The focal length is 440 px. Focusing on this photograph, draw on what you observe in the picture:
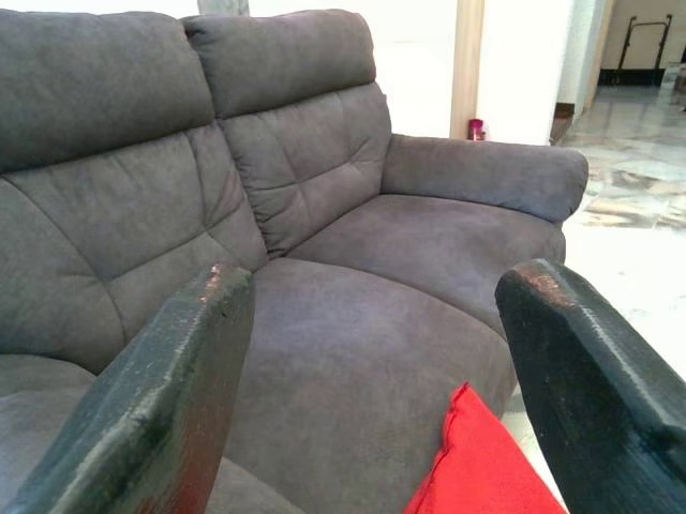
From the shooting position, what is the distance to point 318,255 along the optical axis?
99.7cm

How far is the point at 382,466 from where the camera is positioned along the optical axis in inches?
19.90

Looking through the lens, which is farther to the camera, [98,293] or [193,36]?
[193,36]

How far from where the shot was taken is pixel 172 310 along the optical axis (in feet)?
0.24

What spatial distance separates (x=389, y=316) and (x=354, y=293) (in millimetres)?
95

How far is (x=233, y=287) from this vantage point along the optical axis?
87 mm

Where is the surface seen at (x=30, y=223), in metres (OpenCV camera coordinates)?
(-0.461, -0.048, 0.632)

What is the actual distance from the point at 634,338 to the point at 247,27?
106.8 centimetres

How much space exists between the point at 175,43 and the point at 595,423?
0.95m

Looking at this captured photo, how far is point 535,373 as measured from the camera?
0.270ft

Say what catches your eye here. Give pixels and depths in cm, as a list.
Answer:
- sofa seat (364, 321): 72.3 cm

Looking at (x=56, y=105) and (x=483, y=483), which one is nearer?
(x=483, y=483)

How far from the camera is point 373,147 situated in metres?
1.32

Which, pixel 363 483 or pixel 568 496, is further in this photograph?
pixel 363 483

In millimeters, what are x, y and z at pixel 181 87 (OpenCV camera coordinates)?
(-315, -327, 832)

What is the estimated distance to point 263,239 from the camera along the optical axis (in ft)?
3.24

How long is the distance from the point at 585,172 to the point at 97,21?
3.909 ft

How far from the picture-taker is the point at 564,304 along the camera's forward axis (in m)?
0.07
